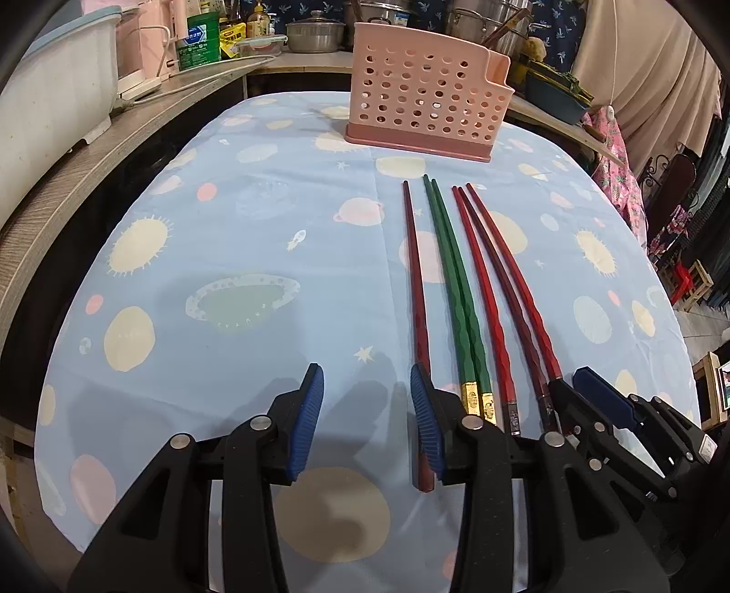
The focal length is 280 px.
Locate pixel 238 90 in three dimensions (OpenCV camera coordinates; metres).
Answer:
(-0.286, -0.461, 0.455)

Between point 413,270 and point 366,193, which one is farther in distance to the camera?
point 366,193

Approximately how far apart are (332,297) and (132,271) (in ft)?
0.54

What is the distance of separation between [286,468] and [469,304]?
145 mm

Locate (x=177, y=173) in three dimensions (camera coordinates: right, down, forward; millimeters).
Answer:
(-207, -134, 235)

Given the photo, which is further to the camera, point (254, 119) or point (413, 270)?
point (254, 119)

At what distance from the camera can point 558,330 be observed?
172mm

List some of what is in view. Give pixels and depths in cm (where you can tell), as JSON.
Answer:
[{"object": "blue patterned tablecloth", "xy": [228, 238], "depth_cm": 18.9}, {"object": "white tub", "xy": [49, 95]}, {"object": "wooden counter", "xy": [91, 151]}, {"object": "pink perforated utensil basket", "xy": [424, 110], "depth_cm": 25.4}]

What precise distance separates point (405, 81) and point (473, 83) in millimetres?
75

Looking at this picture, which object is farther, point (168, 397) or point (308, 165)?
point (308, 165)

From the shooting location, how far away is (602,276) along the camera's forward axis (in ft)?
0.70

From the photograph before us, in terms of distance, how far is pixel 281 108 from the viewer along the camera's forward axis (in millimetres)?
355

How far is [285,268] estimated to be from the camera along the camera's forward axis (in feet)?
0.59

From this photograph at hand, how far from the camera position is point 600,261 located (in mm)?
227

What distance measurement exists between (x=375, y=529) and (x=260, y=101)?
568 mm

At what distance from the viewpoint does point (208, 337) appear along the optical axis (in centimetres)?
14.5

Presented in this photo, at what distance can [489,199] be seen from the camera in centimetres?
25.1

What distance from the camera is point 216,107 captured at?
1.331 feet
